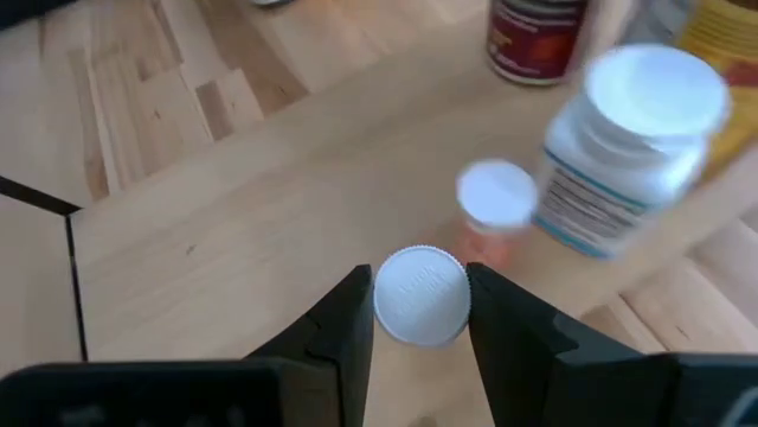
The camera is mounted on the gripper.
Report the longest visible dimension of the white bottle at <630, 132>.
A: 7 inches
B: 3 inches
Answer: B
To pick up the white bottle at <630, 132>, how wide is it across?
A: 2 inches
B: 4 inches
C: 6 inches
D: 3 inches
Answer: A
